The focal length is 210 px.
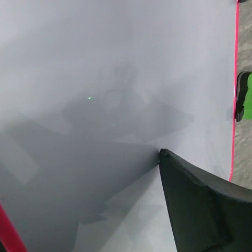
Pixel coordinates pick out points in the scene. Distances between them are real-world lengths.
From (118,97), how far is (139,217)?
0.083 meters

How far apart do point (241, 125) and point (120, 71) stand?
0.333 m

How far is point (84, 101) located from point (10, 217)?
0.059 meters

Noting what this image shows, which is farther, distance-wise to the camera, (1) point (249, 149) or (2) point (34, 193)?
(1) point (249, 149)

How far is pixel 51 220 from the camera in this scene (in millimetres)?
94

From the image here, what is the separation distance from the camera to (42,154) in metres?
0.086

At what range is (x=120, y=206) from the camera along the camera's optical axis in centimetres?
12.5

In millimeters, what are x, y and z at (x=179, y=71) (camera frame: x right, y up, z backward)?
(38, 39, -149)

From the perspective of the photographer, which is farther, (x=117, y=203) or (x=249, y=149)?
(x=249, y=149)

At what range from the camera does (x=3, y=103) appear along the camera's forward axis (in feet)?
0.235

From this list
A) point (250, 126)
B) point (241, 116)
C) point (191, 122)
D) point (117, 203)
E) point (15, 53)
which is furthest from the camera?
point (250, 126)

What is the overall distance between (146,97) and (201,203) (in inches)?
2.69

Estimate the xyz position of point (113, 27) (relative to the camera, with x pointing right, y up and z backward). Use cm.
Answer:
(-0.6, 4.9, -10.2)

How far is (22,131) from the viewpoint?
3.07 inches

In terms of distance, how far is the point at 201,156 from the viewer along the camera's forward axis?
7.81 inches

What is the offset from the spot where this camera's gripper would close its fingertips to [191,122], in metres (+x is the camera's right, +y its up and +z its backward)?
(0.071, 0.021, -0.025)

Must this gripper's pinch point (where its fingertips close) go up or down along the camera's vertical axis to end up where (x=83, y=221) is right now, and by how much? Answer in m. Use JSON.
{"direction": "down", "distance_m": 0.032}

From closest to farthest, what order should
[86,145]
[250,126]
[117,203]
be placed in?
1. [86,145]
2. [117,203]
3. [250,126]

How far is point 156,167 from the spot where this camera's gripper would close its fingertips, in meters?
0.040

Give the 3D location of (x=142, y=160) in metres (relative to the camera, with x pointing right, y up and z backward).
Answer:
(0.010, -0.022, -0.133)

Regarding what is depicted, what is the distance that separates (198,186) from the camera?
0.275 feet

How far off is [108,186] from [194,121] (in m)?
0.098

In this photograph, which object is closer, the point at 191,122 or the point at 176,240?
the point at 176,240

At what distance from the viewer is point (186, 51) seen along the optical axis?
15.2 centimetres

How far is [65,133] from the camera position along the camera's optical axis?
9.2 centimetres

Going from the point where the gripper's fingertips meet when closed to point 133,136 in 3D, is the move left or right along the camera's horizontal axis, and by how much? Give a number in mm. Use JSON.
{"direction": "right", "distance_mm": 21}
